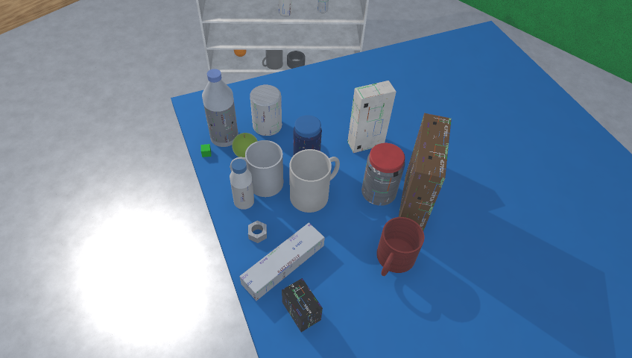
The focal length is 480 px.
What's the camera's distance to the box at (425, 169) (centimeters)? Use a full sentence.
From the viewpoint of this photo, the box at (425, 169) is 88.9 cm away.
how far is it the box at (425, 169) to the nut at (257, 227)
(Unit: centimeters) Use a full sentence.
The box at (425, 169) and the nut at (257, 227) sit about 37.9 cm from each other.
Checking: how far is the nut at (257, 227) from my camera right now (centimeters)? Use a full sentence.
The camera sees the nut at (257, 227) at a depth of 103.1 cm.
I'm trying to figure out how much farther back the can at (266, 110) is than point (297, 347). Any idea (centimeters)? Use a full sentence.
The depth offset of the can at (266, 110) relative to point (297, 347) is 24.3 cm.
Work out how far point (393, 240) is from the can at (266, 110). (Unit: centimeters) Use a full sentence.
The direct distance between point (393, 240) and the can at (266, 110) works out to 42.0 cm.
